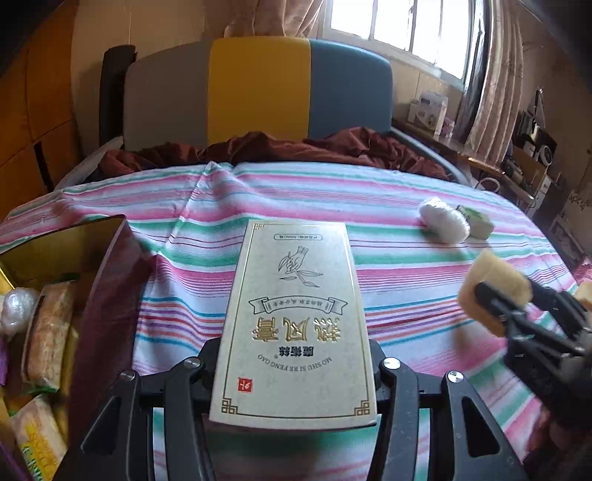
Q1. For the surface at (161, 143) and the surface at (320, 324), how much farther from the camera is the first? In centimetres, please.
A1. 61.9cm.

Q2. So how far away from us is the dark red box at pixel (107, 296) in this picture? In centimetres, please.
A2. 9.6cm.

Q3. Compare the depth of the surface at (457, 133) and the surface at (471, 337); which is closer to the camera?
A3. The surface at (471, 337).

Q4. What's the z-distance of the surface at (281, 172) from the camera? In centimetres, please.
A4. 31.4cm.

